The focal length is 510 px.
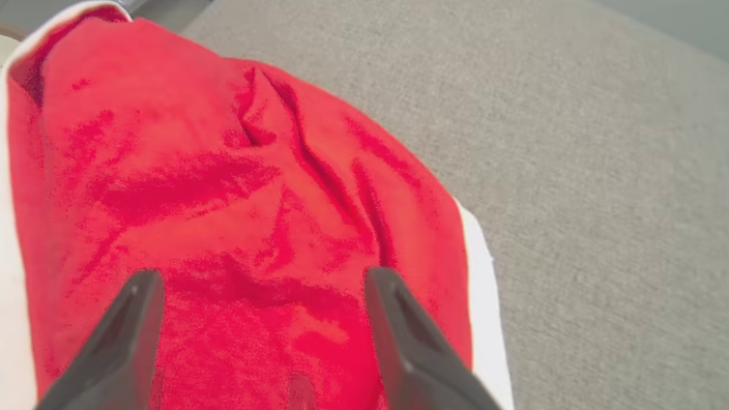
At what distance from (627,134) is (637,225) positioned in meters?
0.06

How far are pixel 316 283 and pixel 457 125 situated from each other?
5.16 inches

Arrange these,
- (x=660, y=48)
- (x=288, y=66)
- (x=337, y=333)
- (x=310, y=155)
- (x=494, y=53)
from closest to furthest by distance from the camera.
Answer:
(x=337, y=333) < (x=310, y=155) < (x=288, y=66) < (x=494, y=53) < (x=660, y=48)

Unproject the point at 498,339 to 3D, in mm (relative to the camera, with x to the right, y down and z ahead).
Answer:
(48, 49, 198)

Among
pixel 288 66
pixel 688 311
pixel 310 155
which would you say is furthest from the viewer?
pixel 288 66

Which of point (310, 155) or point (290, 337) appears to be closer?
point (290, 337)

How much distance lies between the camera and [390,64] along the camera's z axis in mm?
285

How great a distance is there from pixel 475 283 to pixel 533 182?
3.00 inches

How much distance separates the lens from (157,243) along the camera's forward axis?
16.1 cm

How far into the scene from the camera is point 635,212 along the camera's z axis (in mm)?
259

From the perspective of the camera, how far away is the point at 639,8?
60.5cm

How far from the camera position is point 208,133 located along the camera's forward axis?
6.99 inches

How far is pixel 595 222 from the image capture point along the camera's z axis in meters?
0.25

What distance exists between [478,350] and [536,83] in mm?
173

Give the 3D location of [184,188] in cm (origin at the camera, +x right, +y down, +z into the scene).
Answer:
(-6.1, -0.5, 16.9)

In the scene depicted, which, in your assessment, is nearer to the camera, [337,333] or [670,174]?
[337,333]

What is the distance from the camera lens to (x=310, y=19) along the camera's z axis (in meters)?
0.30

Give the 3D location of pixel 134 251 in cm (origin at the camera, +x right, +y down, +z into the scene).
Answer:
(-7.5, 1.5, 15.8)

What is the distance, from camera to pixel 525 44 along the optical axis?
0.32m

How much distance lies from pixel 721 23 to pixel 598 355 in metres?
0.54

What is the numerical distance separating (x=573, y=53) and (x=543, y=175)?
0.11m

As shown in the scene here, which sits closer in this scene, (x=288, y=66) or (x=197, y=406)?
(x=197, y=406)

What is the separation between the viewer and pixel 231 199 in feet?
0.58
